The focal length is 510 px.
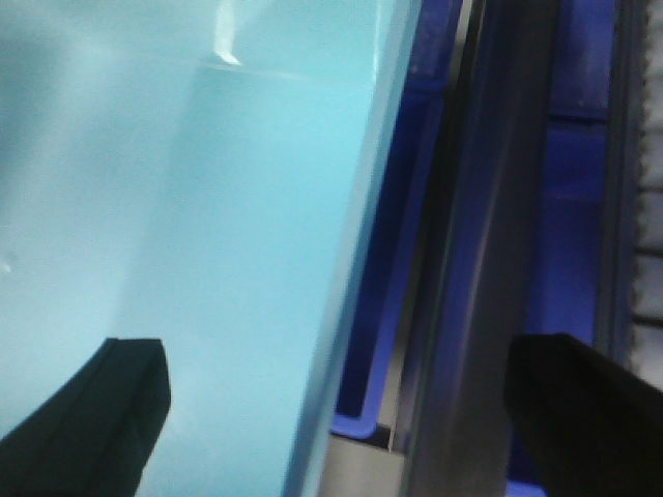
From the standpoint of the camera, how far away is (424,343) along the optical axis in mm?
237

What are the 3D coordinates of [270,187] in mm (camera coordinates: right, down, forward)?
(-26, -19, 222)

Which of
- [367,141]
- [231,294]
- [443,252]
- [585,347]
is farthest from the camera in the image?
[443,252]

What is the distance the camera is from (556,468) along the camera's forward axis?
89mm

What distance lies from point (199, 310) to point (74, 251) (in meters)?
0.063

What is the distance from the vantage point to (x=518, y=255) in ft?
0.782

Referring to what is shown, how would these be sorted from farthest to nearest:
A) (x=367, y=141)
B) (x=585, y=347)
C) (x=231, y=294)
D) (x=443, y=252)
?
(x=443, y=252) > (x=231, y=294) > (x=367, y=141) > (x=585, y=347)

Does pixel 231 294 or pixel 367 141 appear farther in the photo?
pixel 231 294

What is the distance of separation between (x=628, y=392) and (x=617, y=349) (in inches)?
7.05

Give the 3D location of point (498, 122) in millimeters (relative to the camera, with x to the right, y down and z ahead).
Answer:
(86, -56, 263)

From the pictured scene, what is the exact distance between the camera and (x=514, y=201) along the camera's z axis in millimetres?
246

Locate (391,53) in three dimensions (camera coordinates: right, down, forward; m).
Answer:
(0.020, -0.060, 0.174)

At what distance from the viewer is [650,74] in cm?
28.6

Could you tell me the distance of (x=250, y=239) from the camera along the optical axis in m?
0.217

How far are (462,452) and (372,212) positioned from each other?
0.114 m

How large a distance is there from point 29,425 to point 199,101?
0.180 metres

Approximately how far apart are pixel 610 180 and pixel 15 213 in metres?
0.291

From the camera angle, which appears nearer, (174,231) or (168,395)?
(168,395)

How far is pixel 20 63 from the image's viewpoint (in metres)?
0.242

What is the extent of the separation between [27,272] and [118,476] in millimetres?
171

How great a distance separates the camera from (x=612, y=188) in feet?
0.878

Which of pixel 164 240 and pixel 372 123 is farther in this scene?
pixel 164 240

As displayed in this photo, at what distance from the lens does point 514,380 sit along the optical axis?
0.356 ft
